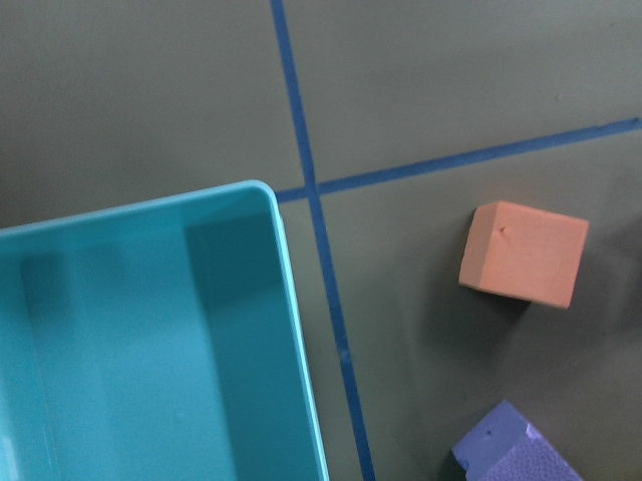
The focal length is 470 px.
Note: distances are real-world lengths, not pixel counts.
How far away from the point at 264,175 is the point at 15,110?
0.217 meters

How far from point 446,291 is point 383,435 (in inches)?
5.08

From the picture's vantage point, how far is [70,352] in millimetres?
388

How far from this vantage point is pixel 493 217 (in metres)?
0.325

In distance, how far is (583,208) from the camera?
0.375 m

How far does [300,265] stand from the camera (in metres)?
0.383

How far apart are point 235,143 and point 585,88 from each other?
286 millimetres

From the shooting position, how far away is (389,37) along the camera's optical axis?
1.243 ft

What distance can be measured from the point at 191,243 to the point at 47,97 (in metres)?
0.172

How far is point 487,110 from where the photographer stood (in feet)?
1.238

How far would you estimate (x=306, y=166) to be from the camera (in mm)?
383

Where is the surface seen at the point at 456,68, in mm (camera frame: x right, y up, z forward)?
(110, 142, 378)

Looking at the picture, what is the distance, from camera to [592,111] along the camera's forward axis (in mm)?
374

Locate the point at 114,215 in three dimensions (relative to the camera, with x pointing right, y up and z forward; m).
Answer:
(-0.128, 0.017, 0.288)

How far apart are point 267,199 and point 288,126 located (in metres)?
0.095

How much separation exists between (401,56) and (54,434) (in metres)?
0.425

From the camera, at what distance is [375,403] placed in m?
0.382

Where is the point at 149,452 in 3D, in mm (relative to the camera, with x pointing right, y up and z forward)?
(-142, -174, 386)
